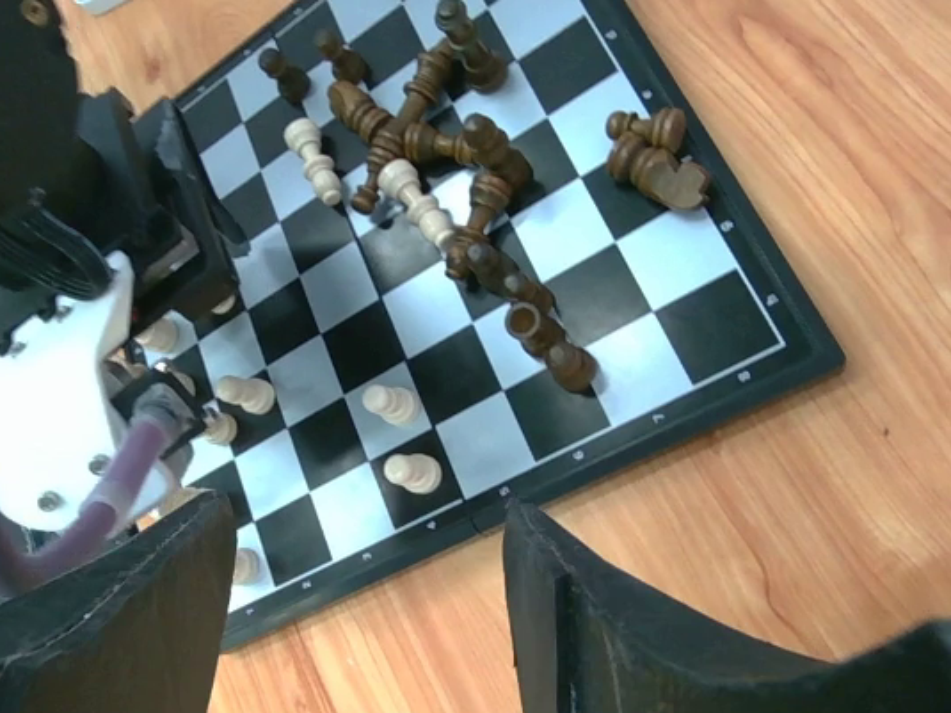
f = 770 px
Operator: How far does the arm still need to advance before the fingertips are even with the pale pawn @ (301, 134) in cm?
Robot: 24.0
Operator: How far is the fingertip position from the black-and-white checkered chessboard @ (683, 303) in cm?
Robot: 17.8
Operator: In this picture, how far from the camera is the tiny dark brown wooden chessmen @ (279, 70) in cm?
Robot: 35.1
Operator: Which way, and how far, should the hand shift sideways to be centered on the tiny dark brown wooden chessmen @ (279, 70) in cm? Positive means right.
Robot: -4.9
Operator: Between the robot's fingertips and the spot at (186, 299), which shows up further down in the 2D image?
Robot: the robot's fingertips
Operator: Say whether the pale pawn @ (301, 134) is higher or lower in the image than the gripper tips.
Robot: higher
